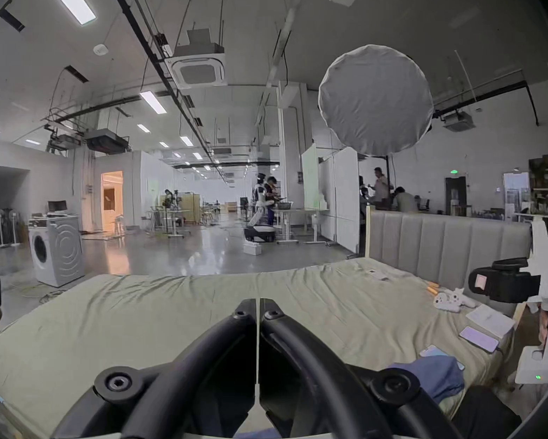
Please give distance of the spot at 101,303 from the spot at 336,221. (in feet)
Estimated: 12.5 ft.

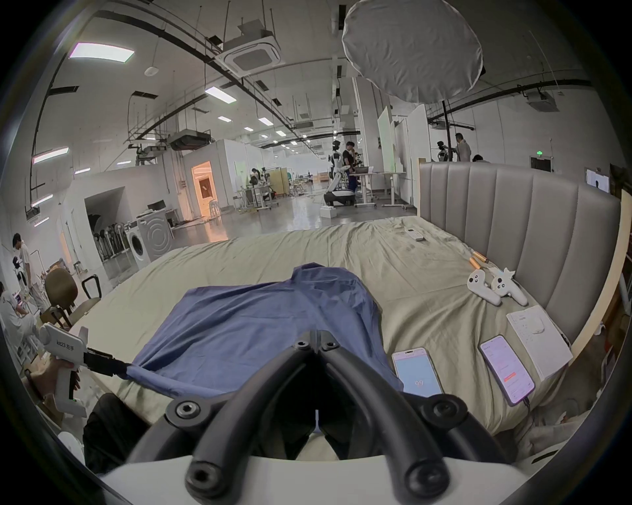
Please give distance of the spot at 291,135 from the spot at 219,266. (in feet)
Estimated: 25.5 ft.

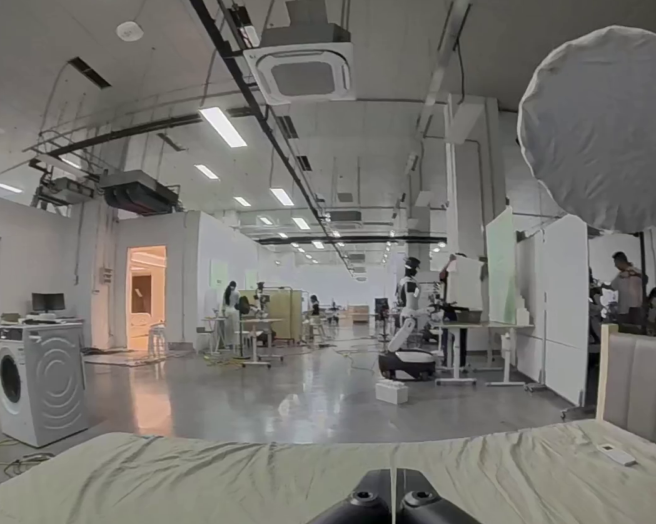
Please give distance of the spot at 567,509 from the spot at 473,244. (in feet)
Estimated: 19.5 ft.

